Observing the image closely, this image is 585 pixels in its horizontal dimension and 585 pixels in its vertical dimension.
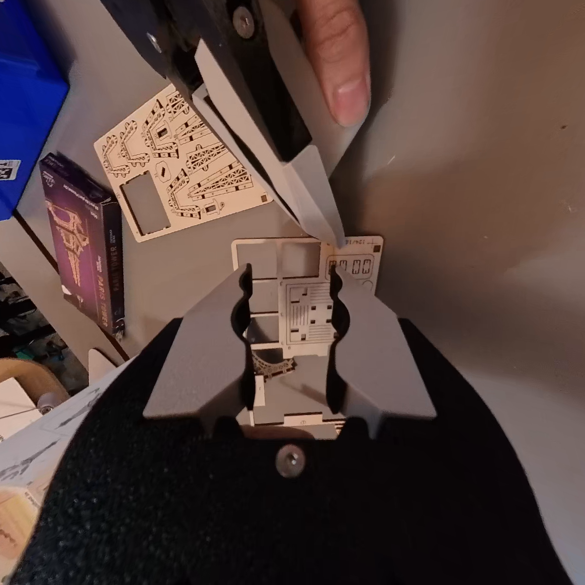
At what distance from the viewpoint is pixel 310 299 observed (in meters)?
0.173

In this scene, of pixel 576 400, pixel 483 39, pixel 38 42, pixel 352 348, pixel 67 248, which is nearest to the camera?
pixel 352 348

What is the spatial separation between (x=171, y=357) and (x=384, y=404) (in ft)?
0.211

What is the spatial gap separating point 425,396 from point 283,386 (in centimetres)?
19.3

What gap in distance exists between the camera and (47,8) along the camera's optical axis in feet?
0.614

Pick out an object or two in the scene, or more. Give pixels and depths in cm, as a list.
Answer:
- purple box (85, 246): 26.2 cm
- blue bin (25, 95): 19.4 cm
- thin wooden part sheet (304, 316): 17.8 cm

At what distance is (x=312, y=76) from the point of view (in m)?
0.094

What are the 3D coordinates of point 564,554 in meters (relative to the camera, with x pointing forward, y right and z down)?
(0.182, 0.202, 0.195)

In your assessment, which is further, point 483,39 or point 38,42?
point 38,42

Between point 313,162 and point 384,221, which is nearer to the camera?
point 313,162

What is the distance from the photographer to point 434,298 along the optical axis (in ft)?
0.495

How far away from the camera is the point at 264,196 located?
0.169 m

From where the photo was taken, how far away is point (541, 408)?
0.150 meters

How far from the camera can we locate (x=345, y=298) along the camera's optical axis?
105 millimetres

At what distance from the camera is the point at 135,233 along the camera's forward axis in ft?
0.795

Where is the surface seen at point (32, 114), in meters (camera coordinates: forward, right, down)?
(0.212, -0.225, -0.154)

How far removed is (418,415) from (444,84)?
142 millimetres

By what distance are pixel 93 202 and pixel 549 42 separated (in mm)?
310
